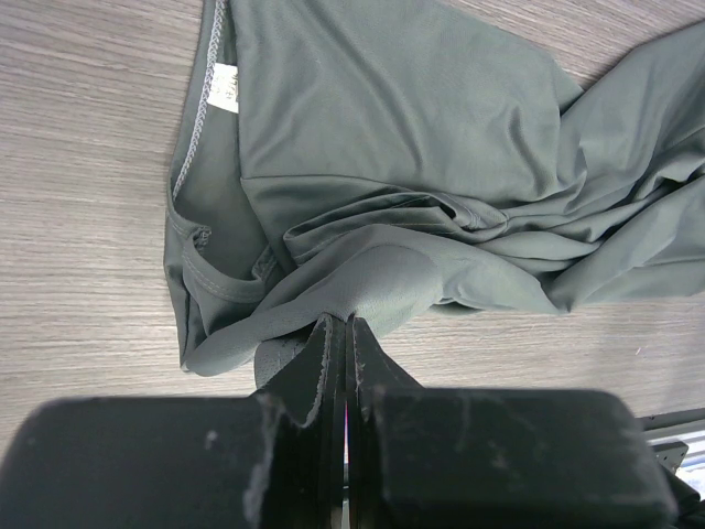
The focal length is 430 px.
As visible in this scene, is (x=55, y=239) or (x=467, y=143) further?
(x=467, y=143)

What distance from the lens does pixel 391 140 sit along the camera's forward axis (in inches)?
10.62

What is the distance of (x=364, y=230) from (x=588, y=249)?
205 mm

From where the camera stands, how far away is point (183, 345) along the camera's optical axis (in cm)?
25.2

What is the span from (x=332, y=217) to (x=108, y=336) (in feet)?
0.48

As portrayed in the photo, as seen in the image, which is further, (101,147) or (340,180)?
(340,180)

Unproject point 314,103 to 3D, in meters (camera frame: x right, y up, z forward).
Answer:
(-0.022, 0.092, 0.243)

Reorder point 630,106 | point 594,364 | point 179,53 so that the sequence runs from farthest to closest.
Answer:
point 594,364 → point 630,106 → point 179,53

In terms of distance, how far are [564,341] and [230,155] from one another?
0.35m

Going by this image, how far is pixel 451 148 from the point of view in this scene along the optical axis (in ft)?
0.94

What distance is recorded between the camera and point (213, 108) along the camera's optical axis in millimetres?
225

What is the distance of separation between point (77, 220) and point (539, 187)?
30.2cm

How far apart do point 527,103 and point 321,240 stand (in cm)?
17.5

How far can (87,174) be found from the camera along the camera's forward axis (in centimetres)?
21.5

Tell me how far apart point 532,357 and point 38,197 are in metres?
0.40

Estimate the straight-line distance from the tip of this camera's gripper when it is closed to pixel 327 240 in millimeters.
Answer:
115

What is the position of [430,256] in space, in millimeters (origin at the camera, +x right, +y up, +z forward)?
(47, 7, 265)

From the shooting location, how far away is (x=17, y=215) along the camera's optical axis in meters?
0.21

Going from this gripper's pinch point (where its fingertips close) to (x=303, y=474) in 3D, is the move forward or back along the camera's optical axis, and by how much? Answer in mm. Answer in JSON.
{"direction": "back", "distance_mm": 96}

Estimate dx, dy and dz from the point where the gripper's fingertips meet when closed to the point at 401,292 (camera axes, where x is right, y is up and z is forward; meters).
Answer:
(0.026, 0.006, 0.058)

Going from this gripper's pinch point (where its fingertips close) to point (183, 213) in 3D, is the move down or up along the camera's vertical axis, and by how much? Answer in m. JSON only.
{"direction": "up", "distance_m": 0.048}

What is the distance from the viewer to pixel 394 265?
21.1cm

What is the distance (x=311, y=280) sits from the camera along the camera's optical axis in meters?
0.23

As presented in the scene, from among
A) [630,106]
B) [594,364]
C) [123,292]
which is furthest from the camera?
[594,364]

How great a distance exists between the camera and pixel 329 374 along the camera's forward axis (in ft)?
0.29

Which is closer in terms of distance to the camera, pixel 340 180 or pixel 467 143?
pixel 340 180

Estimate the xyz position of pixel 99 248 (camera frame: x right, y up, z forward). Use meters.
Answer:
(-0.136, 0.010, 0.230)
